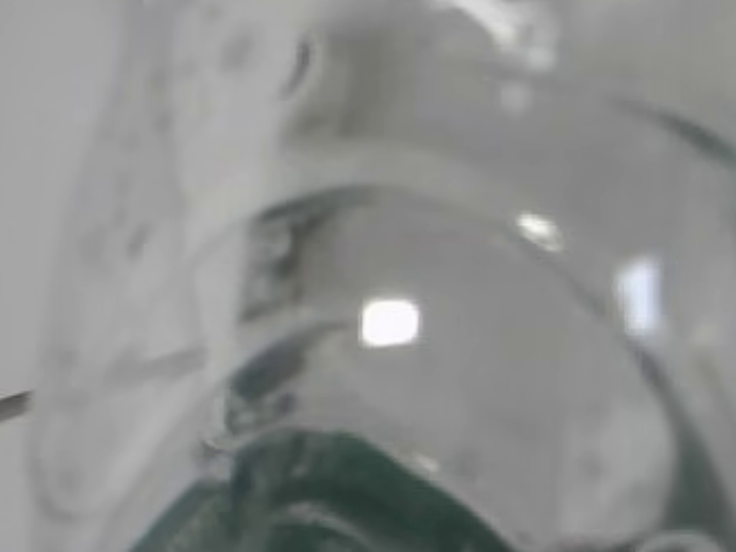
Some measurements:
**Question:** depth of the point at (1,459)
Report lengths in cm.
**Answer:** 37.5 cm

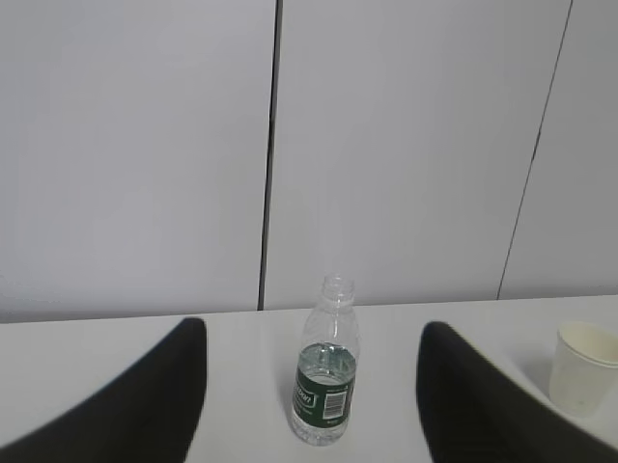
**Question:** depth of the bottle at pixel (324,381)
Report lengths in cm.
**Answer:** 43.9 cm

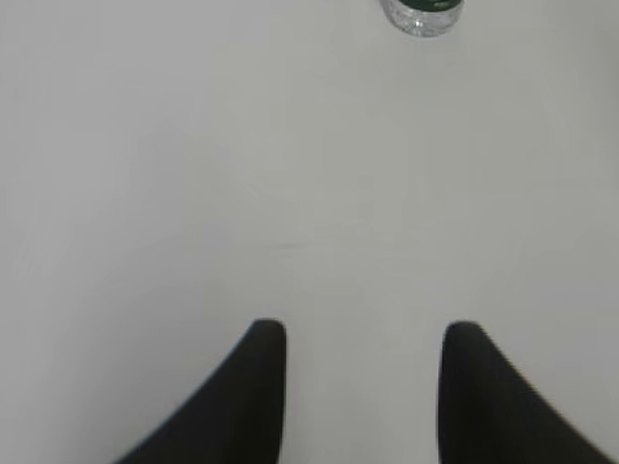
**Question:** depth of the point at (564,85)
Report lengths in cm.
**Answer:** 48.4 cm

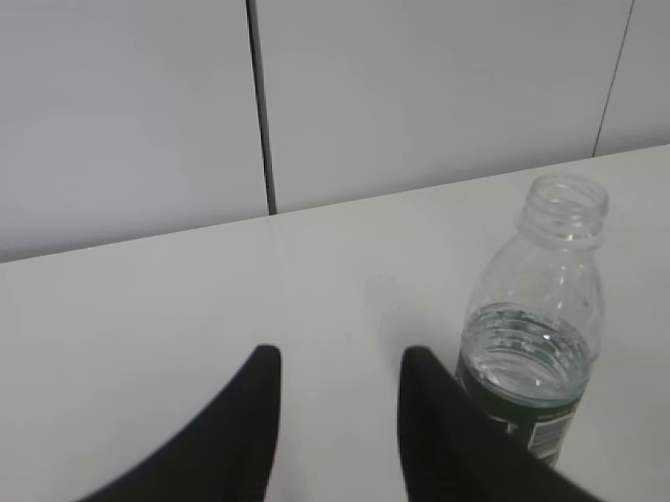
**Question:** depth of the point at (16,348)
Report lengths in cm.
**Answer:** 36.5 cm

